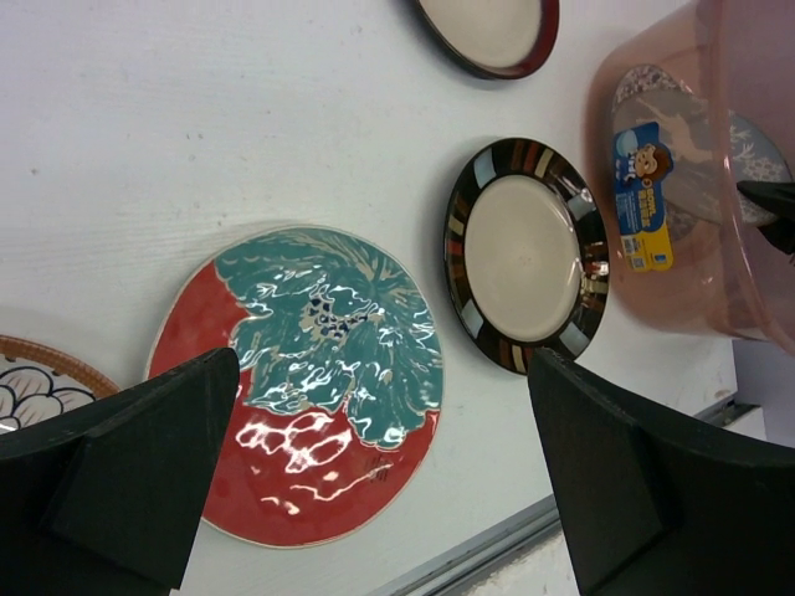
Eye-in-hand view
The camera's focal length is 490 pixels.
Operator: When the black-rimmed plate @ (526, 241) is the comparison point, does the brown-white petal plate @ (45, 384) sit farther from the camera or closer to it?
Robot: closer
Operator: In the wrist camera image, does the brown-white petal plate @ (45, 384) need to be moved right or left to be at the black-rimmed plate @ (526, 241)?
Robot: right
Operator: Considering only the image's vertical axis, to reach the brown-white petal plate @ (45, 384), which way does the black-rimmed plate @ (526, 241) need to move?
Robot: down
